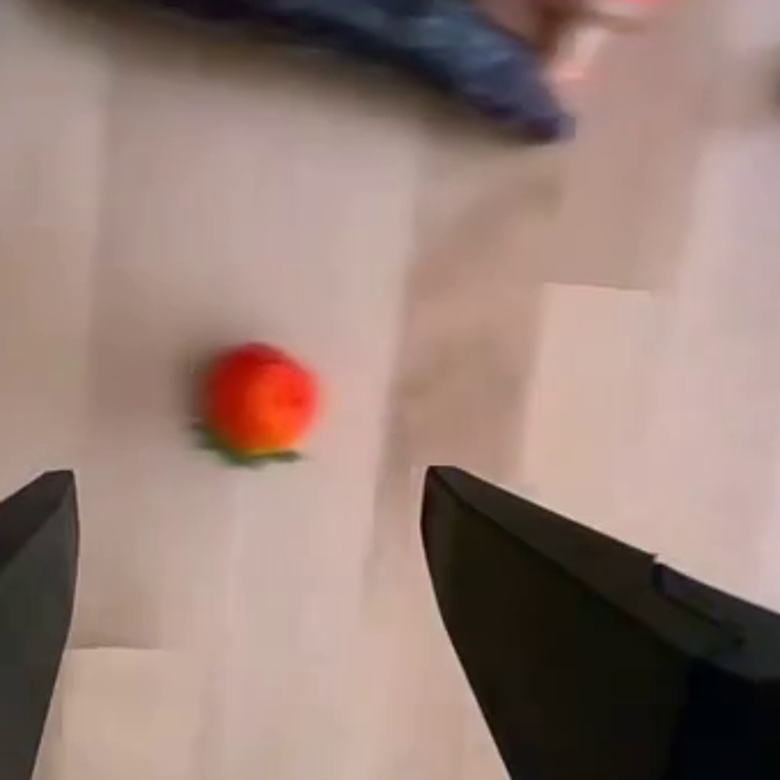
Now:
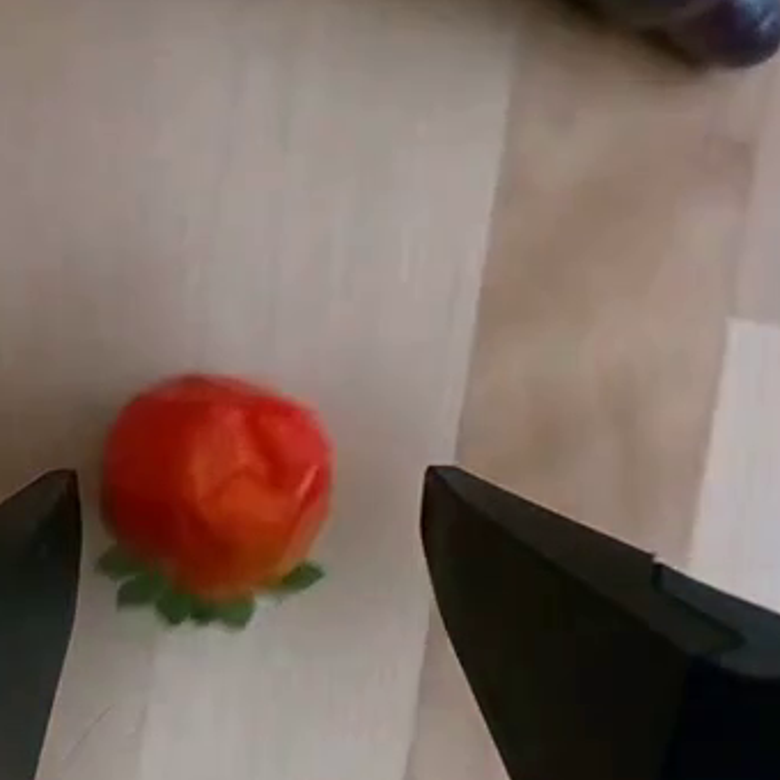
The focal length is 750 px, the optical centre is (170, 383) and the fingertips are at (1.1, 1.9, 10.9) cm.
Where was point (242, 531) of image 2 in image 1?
[274, 424]
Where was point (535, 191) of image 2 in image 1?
[433, 221]
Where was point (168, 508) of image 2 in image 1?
[241, 415]
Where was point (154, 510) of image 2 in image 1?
[235, 416]
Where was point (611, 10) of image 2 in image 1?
[469, 116]
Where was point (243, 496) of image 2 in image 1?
[275, 408]
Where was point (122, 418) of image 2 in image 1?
[211, 367]
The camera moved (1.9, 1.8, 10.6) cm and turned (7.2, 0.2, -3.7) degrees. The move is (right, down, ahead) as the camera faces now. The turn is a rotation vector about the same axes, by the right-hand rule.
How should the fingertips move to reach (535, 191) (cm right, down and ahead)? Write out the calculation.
Match in image 1: (433, 221)
Lens distortion: small
With the camera's turn undone = (433, 221) rotated by (-7.2, -0.2, 3.7) degrees = (432, 334)
Disparity in y = 334 - 191 = 143 px
Pixels from centre = 334 - 383 = -49 px
Depth = (focal length * move down - pixels from centre * move ahead) / disparity = (750 * 1.8 - (-49) * 10.6) / 143 = (1350 - (-519.4)) / 143 = 1869.4 / 143 = 13.1 cm
Right of the camera = (x - centre x) * depth / focal length = (535 - 170) * 13.1 / 750 = 6.4 cm
Down from the camera = (y - centre y) * depth / focal length = (191 - 383) * 13.1 / 750 = -3.4 cm
Offset = (right, down, depth) - fingertips = (6.4, -3.4, 13.1) - (1.1, 1.9, 10.9) = (5.3, -5.3, 2.2) cm
Would closing now pinch that exact spot? no
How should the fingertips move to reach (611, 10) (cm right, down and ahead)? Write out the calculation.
Match in image 1: (469, 116)
Lens distortion: small
With the camera's turn undone = (469, 116) rotated by (-7.2, -0.2, 3.7) degrees = (469, 237)
Disparity in y = 237 - 10 = 227 px
Pixels from centre = 237 - 383 = -146 px
Depth = (focal length * move down - pixels from centre * move ahead) / disparity = (750 * 1.8 - (-146) * 10.6) / 227 = (1350 - (-1547.6)) / 227 = 2897.6 / 227 = 12.8 cm
Right of the camera ≈ 7.6 cm
Down from the camera ≈ -6.5 cm
Offset = (right, down, depth) - fingertips = (7.6, -6.5, 12.8) - (1.1, 1.9, 10.9) = (6.5, -8.4, 1.9) cm
Would closing now pinch that exact spot? no
